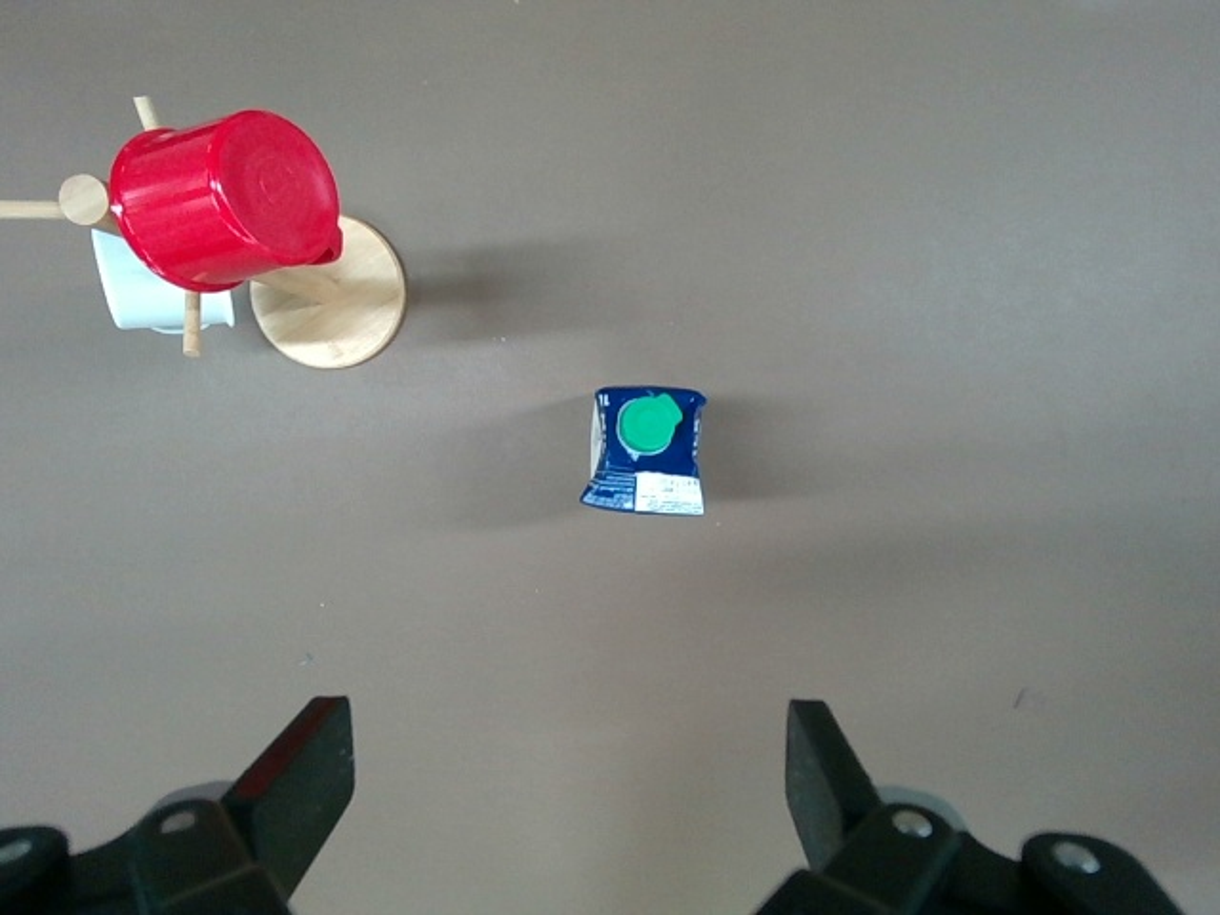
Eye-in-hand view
Q: Does the green cap at <650, 418> have a width larger than 0.02 meters? Write 1 for yes and 0 for no.
A: 1
